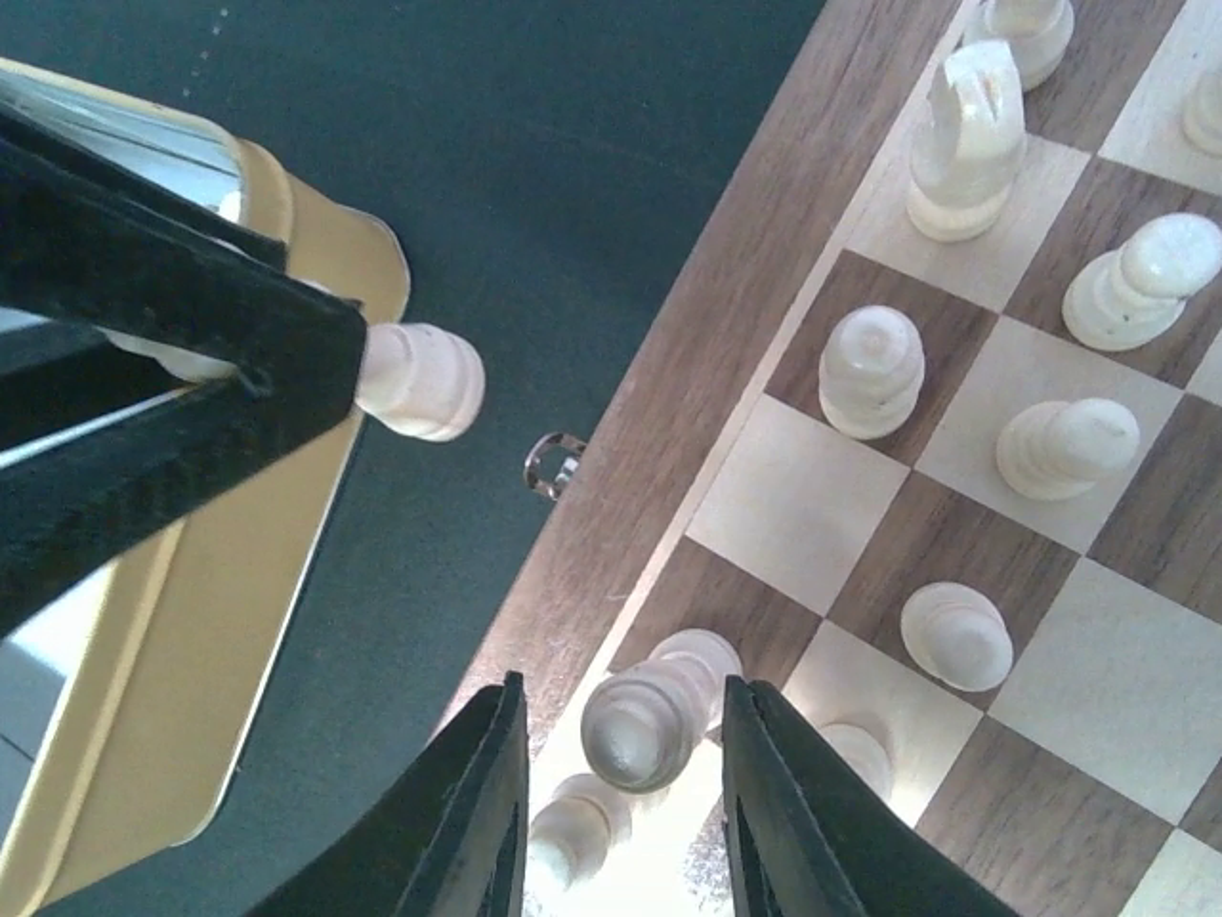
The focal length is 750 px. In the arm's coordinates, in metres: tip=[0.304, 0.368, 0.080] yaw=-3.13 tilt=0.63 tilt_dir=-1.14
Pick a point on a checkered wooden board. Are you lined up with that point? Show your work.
Checkered wooden board: pixel (1066, 784)
Where the gripper would land if it went straight down: (624, 720)
Gap right in the picture ≈ 0.061 m
Gap up in the picture ≈ -0.017 m
Picture right, in the arm's axes = (cos(yaw), sin(yaw)) = (cos(-3.13), sin(-3.13)) = (-1.000, -0.012)
Picture up, in the arm's axes = (-sin(yaw), cos(yaw)) = (0.012, -1.000)
Move = gap right × picture right + gap up × picture up = 0.061 × (-1.000, -0.012) + (-0.017) × (0.012, -1.000) = (-0.061, 0.016) m
New position = tip + move = (0.304, 0.368) + (-0.061, 0.016) = (0.243, 0.384) m
Distance to move = √((-0.061)² + 0.016²) = 0.063 m
Lined up (within 0.02 m)? 0.063 ≥ 0.02, so no
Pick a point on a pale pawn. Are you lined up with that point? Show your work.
Pale pawn: pixel (871, 362)
Where the gripper would land if it went straight down: (624, 720)
Gap right in the picture ≈ 0.032 m
Gap up in the picture ≈ 0.045 m
Picture right, in the arm's axes = (cos(yaw), sin(yaw)) = (cos(-3.13), sin(-3.13)) = (-1.000, -0.012)
Picture up, in the arm's axes = (-sin(yaw), cos(yaw)) = (0.012, -1.000)
Move = gap right × picture right + gap up × picture up = 0.032 × (-1.000, -0.012) + 0.045 × (0.012, -1.000) = (-0.031, -0.045) m
New position = tip + move = (0.304, 0.368) + (-0.031, -0.045) = (0.273, 0.323) m
Distance to move = √((-0.031)² + (-0.045)²) = 0.055 m
Lined up (within 0.02 m)? 0.055 ≥ 0.02, so no
